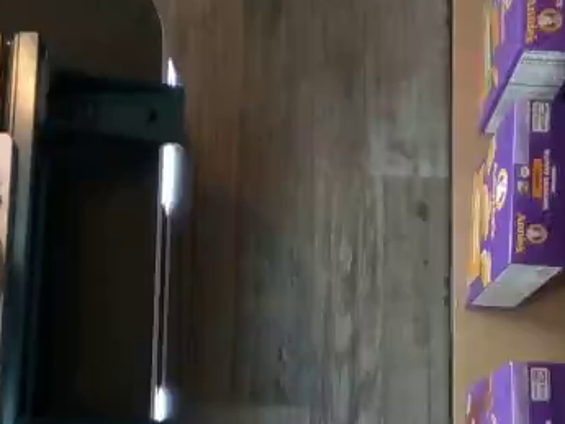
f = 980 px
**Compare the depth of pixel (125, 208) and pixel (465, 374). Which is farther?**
pixel (465, 374)

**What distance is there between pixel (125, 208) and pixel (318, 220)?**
14.7 in

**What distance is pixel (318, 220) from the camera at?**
41.6 in

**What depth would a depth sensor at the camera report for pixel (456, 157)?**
39.7 in

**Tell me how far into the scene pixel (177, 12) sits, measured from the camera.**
44.4 in

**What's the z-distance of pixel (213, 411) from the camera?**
39.3 in

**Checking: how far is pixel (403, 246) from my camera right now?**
41.2 in

